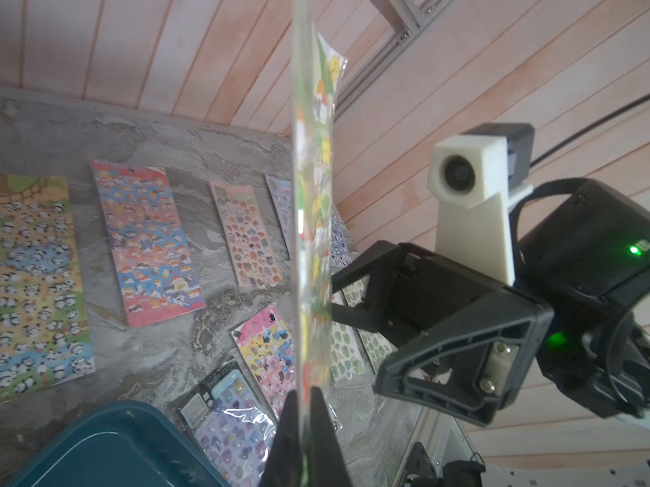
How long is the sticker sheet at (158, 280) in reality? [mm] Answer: 214 mm
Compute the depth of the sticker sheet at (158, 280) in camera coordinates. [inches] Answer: 14.4 in
